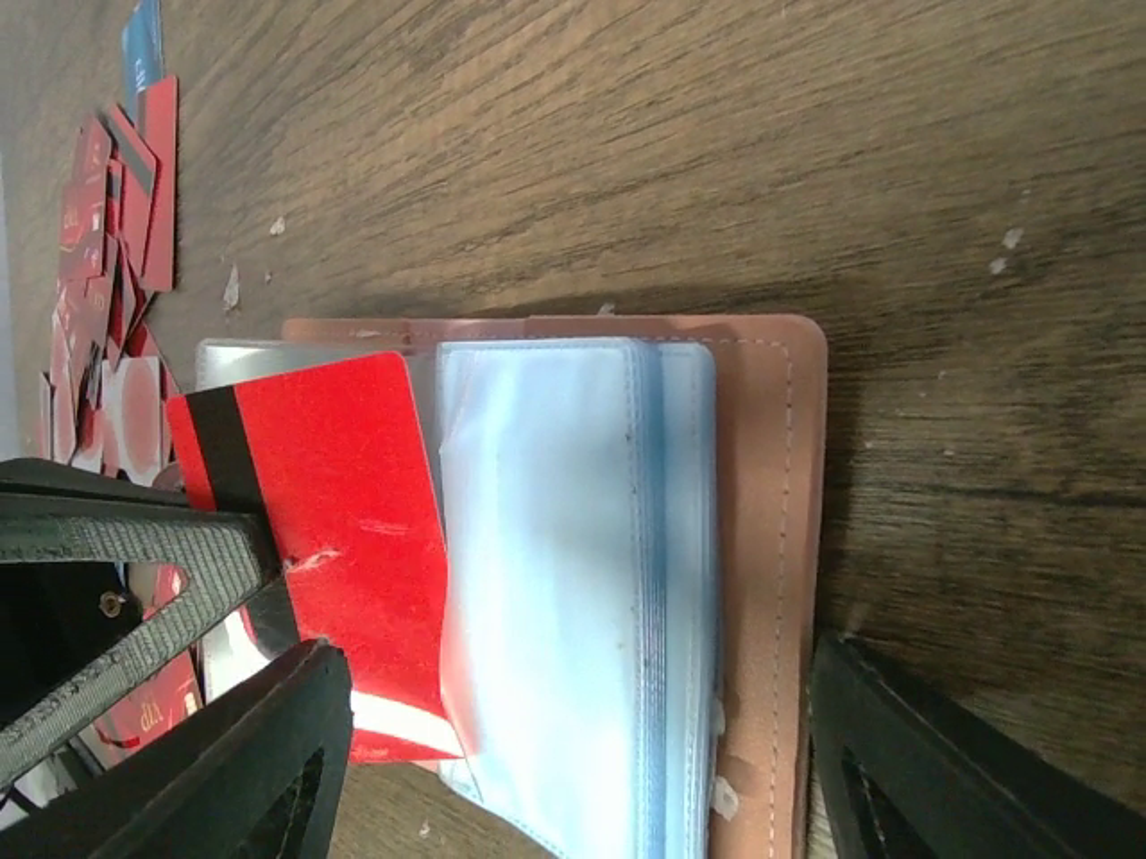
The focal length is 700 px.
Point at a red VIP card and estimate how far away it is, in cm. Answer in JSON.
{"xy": [316, 448], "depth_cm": 14.0}
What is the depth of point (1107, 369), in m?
0.075
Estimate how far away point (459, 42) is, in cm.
15.0
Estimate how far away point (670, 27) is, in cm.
11.2
